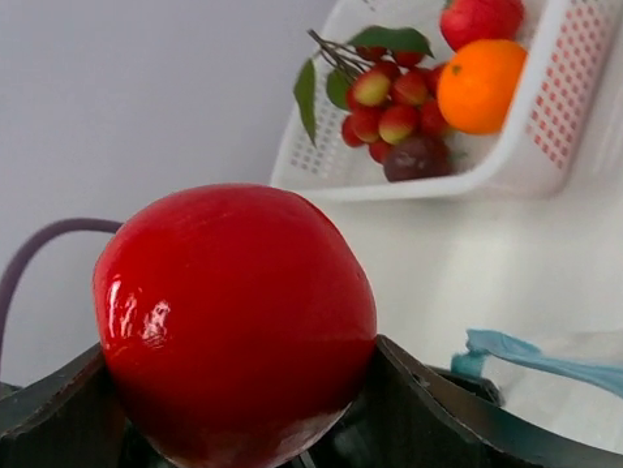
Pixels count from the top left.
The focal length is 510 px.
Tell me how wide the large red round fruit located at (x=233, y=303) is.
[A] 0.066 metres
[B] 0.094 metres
[A] 0.066 metres

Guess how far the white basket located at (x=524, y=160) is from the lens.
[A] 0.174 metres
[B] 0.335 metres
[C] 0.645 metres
[B] 0.335 metres

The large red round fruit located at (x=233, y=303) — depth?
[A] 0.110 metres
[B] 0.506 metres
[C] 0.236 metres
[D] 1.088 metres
[A] 0.110 metres

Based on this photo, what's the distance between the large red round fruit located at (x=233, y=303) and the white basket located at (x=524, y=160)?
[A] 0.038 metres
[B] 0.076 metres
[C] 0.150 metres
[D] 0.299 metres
[D] 0.299 metres

